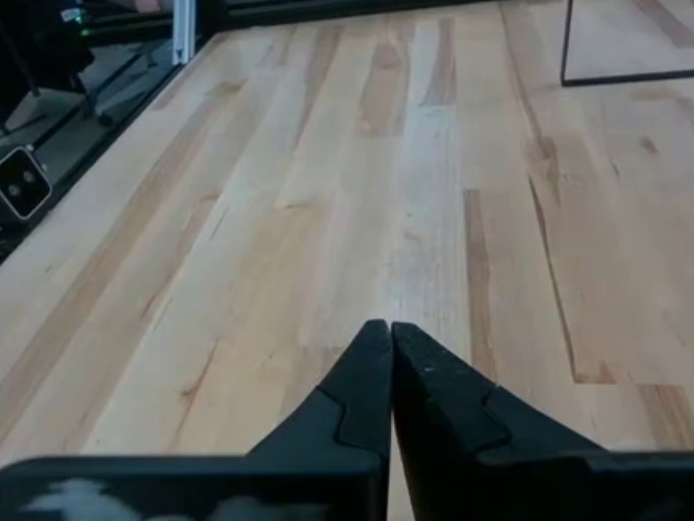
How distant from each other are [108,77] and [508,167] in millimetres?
3480

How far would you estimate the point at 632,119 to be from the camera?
0.39 meters

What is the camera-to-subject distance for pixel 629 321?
25.0cm

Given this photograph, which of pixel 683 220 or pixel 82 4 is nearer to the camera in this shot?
pixel 683 220

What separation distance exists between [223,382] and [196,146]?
0.27 m

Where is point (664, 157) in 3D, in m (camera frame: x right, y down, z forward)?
(0.212, -0.068, 0.344)

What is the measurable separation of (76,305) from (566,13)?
0.56m

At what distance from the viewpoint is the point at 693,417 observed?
8.21 inches

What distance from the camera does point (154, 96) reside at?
570mm

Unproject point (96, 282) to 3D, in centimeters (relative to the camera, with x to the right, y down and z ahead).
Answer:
(-16.2, 1.5, 33.7)

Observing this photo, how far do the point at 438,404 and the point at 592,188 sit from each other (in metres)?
0.30

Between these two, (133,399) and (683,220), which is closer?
(133,399)

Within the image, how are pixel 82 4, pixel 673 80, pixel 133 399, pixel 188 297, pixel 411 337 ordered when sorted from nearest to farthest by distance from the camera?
1. pixel 411 337
2. pixel 133 399
3. pixel 188 297
4. pixel 673 80
5. pixel 82 4

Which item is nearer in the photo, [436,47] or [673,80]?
[673,80]

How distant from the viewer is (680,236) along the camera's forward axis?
288 millimetres

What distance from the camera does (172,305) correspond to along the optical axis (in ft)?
1.01

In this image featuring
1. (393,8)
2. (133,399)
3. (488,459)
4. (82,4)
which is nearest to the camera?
(488,459)

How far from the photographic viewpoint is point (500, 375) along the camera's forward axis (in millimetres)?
238

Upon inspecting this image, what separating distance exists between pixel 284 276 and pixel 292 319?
0.04 m

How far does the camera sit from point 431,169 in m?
0.38

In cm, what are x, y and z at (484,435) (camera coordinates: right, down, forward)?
(1.7, 2.1, 6.2)

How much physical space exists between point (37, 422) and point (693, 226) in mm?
366

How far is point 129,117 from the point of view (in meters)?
0.53
